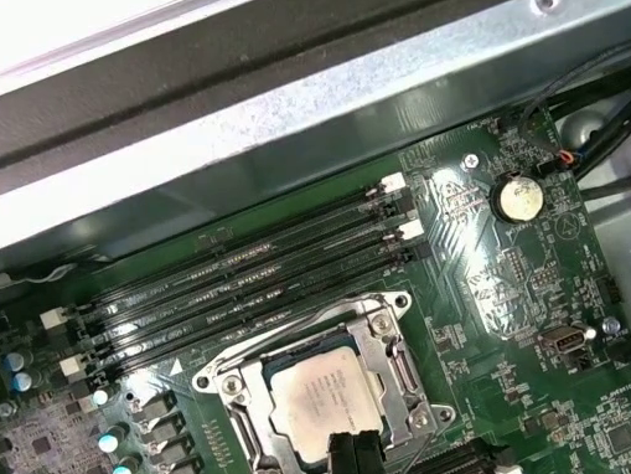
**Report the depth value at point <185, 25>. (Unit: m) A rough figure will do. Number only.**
0.07

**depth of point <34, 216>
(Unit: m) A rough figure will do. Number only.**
0.07

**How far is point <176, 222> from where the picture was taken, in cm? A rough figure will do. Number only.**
19

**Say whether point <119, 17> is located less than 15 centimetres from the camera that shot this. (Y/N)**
N

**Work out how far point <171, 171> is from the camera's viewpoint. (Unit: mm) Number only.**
68

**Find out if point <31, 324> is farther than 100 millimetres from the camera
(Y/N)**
Y

